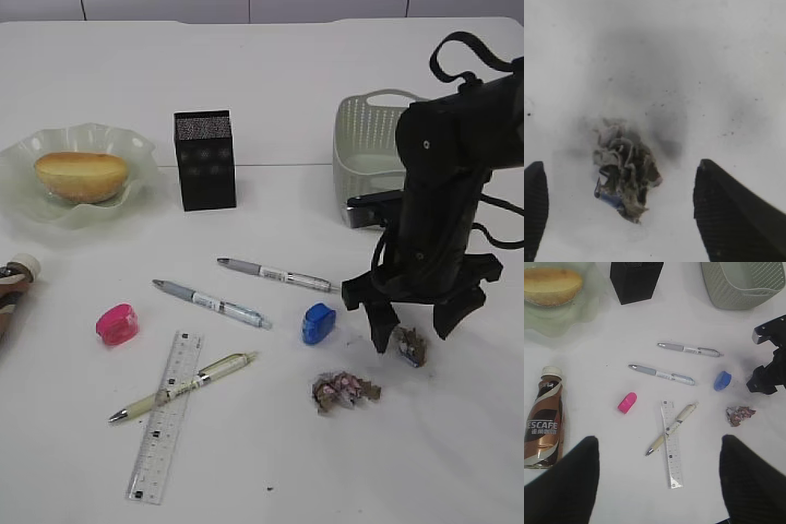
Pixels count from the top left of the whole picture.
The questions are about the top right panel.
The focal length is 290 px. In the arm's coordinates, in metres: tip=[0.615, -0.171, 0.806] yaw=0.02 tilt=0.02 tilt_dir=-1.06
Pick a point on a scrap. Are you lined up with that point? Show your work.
Scrap: pixel (624, 176)
Going straight down, the gripper lands at: (619, 168)
Error right in the picture ≈ 0.002 m
Error up in the picture ≈ -0.002 m
Picture right, in the arm's axes = (cos(yaw), sin(yaw)) = (cos(0.02), sin(0.02)) = (1.000, 0.020)
Picture up, in the arm's axes = (-sin(yaw), cos(yaw)) = (-0.020, 1.000)
Move = error right × picture right + error up × picture up = 0.002 × (1.000, 0.020) + (-0.002) × (-0.020, 1.000) = (0.002, -0.002) m
Target = tip + move = (0.615, -0.171) + (0.002, -0.002) = (0.617, -0.173) m
Length of the move = √(0.002² + (-0.002)²) = 0.003 m
Lined up (within 0.02 m)? 0.003 < 0.02, so yes
